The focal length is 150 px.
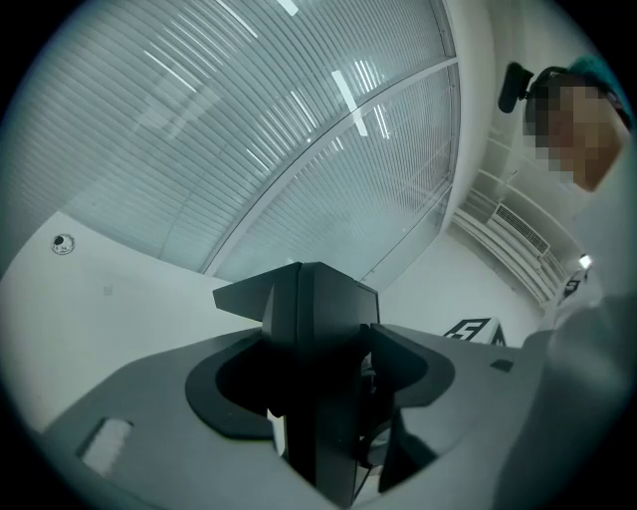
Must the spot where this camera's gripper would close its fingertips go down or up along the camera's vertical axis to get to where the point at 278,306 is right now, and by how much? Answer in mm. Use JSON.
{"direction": "up", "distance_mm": 21}

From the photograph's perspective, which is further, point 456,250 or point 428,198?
point 456,250

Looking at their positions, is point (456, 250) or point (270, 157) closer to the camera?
point (270, 157)

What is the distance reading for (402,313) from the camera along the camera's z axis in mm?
1976

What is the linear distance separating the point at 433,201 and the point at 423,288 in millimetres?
1384

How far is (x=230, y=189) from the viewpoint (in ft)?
1.253

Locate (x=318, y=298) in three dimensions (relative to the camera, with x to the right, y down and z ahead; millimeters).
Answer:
(-1, 26, 88)

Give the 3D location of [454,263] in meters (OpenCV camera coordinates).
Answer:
(2.168, 0.145, 1.946)

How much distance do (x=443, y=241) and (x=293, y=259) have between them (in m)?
2.647

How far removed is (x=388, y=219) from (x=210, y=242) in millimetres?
1002

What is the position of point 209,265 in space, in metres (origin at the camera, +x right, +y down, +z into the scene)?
(-0.381, 0.038, 0.452)

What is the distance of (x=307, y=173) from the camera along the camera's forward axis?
1.555 ft

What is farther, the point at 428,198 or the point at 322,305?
the point at 428,198

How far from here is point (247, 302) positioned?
116 millimetres

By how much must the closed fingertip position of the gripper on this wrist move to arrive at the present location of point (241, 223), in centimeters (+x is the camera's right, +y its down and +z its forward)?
(-24.9, -14.8, 31.7)

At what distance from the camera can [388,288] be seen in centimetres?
218.0

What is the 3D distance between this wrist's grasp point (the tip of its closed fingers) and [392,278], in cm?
222.8

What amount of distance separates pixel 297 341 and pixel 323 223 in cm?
62.3

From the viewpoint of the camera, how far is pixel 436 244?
215.2cm

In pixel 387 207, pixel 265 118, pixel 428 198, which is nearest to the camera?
pixel 265 118

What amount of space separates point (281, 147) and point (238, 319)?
22.02 inches

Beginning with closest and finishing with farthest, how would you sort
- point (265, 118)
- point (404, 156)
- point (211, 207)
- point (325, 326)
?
point (325, 326), point (265, 118), point (211, 207), point (404, 156)

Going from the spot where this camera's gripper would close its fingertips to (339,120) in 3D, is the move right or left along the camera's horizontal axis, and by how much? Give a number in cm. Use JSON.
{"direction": "right", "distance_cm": 5.7}

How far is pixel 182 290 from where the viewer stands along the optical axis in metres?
0.345

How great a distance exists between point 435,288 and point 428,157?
195.3 cm

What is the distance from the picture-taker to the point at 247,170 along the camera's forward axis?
374mm

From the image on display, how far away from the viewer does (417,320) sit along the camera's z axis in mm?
1861
